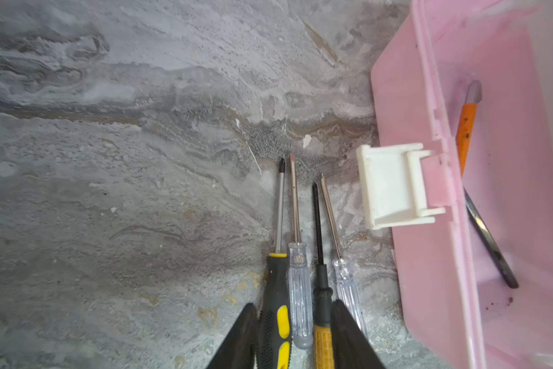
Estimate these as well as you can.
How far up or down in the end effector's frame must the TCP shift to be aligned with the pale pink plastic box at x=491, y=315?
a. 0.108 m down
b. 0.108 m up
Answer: a. 0.108 m down
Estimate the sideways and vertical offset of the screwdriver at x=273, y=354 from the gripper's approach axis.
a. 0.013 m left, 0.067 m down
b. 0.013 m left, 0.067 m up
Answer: a. 0.013 m left, 0.067 m down
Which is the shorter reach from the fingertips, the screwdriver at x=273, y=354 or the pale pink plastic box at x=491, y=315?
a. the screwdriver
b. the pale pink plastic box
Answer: a. the screwdriver
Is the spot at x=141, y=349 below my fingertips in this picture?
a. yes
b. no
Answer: a. yes
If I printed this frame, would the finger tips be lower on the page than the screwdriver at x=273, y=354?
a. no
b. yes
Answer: a. no
